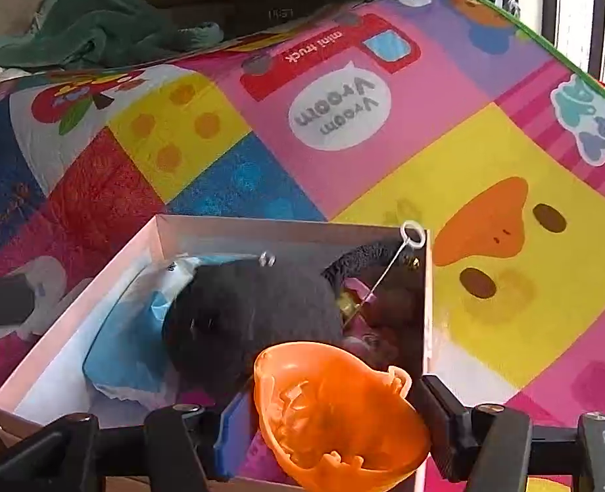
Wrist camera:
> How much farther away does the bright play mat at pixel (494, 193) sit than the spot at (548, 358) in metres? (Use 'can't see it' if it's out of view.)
0.095 m.
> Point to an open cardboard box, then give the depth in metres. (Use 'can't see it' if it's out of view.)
(67, 351), 0.249 m
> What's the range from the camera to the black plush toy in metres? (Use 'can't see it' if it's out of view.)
0.228 m.
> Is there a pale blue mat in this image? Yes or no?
No.
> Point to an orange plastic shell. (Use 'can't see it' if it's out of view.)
(337, 430)
